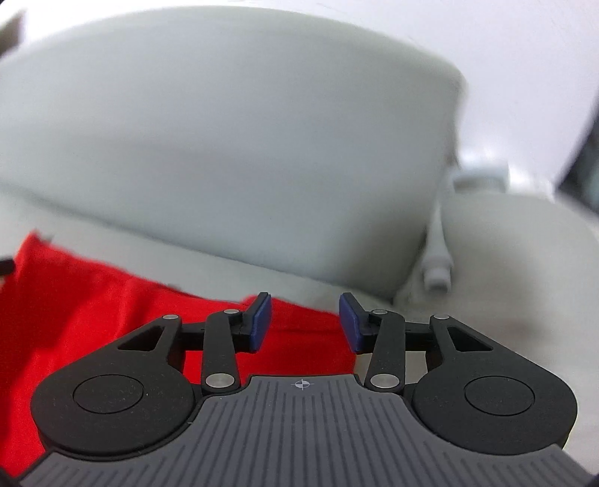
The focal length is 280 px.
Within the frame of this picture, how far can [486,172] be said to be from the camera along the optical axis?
28.3cm

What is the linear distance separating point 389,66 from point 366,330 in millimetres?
215

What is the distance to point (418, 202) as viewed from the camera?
0.243 m

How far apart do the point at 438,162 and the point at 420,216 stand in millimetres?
54

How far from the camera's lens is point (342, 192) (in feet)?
0.793

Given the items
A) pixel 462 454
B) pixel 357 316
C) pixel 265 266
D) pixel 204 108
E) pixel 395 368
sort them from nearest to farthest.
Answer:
pixel 462 454, pixel 395 368, pixel 357 316, pixel 204 108, pixel 265 266

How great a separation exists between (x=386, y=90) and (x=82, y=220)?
36.7 centimetres

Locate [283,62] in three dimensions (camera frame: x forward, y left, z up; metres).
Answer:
(0.198, 0.019, 0.149)

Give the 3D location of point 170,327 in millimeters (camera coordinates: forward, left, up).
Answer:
(78, 43, -28)

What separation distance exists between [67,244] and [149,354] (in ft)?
0.928

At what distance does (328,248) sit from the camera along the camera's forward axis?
263mm

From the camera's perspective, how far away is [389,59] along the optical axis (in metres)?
0.194

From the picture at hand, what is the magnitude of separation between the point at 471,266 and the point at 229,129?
0.247 m

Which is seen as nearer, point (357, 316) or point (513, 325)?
point (357, 316)

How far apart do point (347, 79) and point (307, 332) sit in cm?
20.9

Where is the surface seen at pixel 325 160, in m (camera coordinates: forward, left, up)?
(0.231, -0.016, 0.069)

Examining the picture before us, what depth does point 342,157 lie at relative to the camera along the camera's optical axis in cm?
23.0

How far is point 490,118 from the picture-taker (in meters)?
0.310

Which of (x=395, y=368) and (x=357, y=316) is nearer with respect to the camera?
(x=395, y=368)

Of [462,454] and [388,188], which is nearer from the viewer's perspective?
[462,454]

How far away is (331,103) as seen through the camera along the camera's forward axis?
0.694 ft

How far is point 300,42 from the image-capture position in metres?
0.191

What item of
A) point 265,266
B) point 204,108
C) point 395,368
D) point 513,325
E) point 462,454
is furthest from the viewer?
point 265,266
